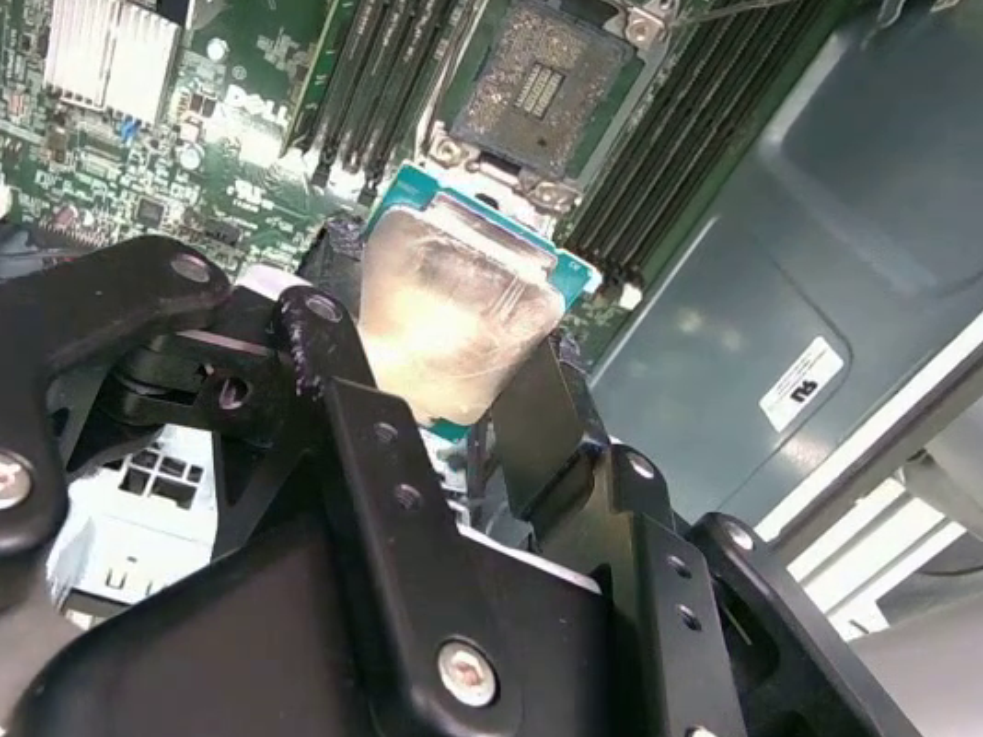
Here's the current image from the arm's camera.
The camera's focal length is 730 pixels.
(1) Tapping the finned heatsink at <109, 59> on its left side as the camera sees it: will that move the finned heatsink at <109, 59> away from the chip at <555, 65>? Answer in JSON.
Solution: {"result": "no"}
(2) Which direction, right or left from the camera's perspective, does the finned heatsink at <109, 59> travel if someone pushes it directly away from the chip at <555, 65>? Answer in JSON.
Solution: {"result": "left"}
